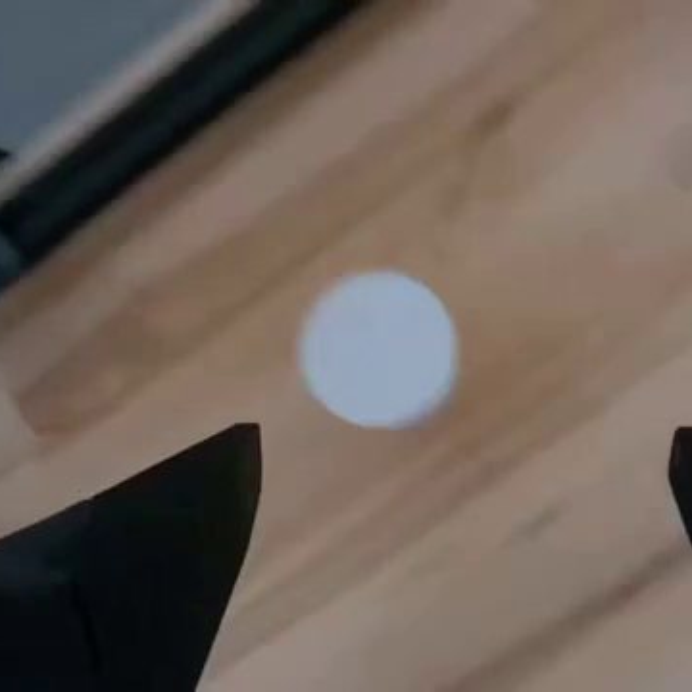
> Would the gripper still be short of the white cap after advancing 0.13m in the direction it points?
No.
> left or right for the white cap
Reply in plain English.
With the gripper as reference, the white cap sits to the left.
